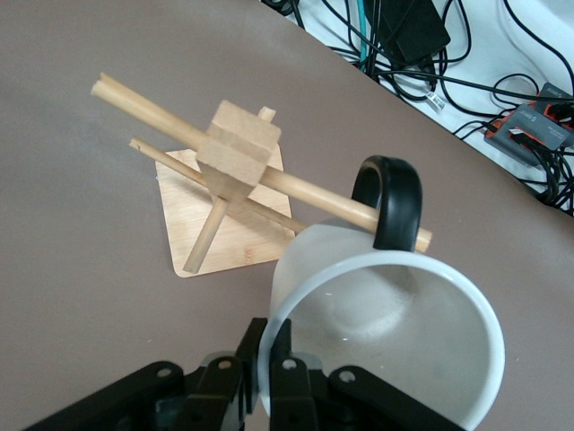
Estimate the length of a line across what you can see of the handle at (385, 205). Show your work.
Actual span ~ 3.5 cm
Edges: (383, 249), (389, 158)
Span in the image = sqrt((389 - 383)**2 + (249 - 158)**2) = 91 px
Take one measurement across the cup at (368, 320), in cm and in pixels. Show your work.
Actual span ~ 9.0 cm
Edges: (270, 312), (502, 332)
Span in the image = sqrt((502 - 270)**2 + (332 - 312)**2) = 233 px
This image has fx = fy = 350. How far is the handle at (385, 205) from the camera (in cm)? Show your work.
Depth = focal length * actual span / span in the image = 350 * 3.5 / 91 = 13.5 cm
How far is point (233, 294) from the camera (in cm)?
45.8
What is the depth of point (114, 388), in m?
0.104
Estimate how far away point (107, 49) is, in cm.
43.5
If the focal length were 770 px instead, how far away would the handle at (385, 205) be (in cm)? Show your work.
Depth = focal length * actual span / span in the image = 770 * 3.5 / 91 = 29.6 cm
